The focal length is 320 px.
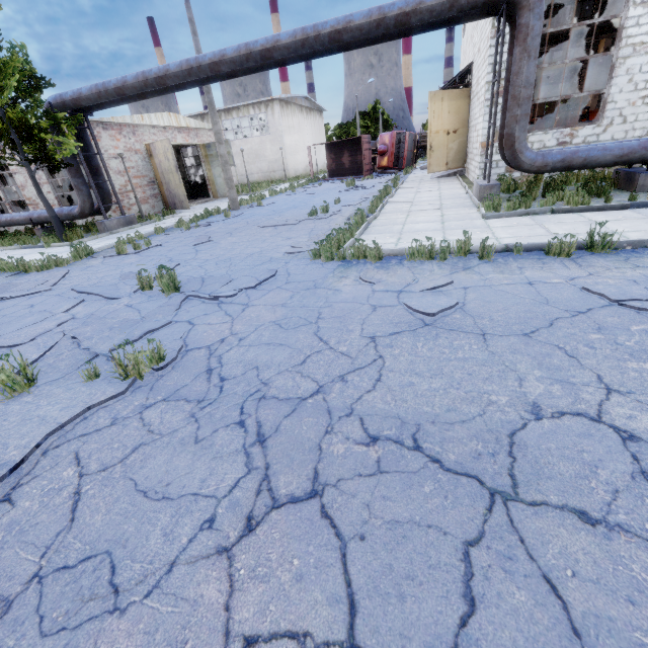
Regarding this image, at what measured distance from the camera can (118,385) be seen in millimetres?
3379

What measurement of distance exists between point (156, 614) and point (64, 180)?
62.1 meters

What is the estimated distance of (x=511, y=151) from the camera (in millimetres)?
9297

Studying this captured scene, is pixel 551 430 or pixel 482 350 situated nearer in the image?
pixel 551 430

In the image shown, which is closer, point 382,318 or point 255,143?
point 382,318

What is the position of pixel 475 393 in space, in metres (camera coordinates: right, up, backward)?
(1.26, -0.58, -2.69)

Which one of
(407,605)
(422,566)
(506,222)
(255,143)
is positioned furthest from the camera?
(255,143)

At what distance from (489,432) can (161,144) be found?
22519 millimetres

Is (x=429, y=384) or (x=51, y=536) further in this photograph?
(x=429, y=384)

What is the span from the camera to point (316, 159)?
140 feet

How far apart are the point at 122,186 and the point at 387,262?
18.8m

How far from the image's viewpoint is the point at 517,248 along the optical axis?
18.3ft

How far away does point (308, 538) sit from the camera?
182cm

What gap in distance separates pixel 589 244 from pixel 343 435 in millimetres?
5441

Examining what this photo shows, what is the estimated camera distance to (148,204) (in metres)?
20.1

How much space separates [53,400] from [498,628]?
4.03 m

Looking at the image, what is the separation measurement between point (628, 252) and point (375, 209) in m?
7.15

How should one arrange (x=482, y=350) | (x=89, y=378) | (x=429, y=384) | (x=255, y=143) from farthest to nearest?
(x=255, y=143) → (x=89, y=378) → (x=482, y=350) → (x=429, y=384)

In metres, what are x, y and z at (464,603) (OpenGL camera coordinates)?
(0.64, -1.28, -1.48)

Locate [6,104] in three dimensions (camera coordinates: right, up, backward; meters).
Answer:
(-13.57, 9.37, -13.85)

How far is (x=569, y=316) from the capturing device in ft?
11.8

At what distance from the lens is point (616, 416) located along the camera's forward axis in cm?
231

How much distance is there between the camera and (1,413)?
3.22 m
